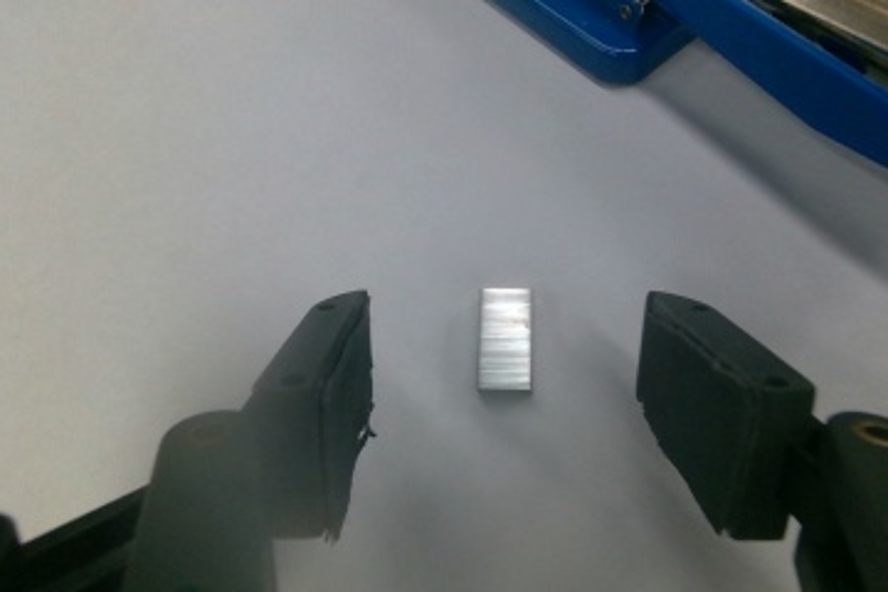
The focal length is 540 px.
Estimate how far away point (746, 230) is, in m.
0.131
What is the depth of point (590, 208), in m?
0.139
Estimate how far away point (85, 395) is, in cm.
14.3
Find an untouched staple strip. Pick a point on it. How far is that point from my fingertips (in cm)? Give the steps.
Where the fingertips would meet: at (500, 326), depth: about 11.2 cm
Untouched staple strip: at (504, 339), depth: about 12.5 cm
Forward = object depth - fingertip depth = 12.5 - 11.2 = 1.3 cm
Right of the fingertips: about 0.2 cm
Down from the fingertips: about 0.4 cm
Total distance = sqrt(forward^2 + right^2 + down^2) = sqrt(1.3^2 + 0.2^2 + 0.4^2) = 1.4 cm
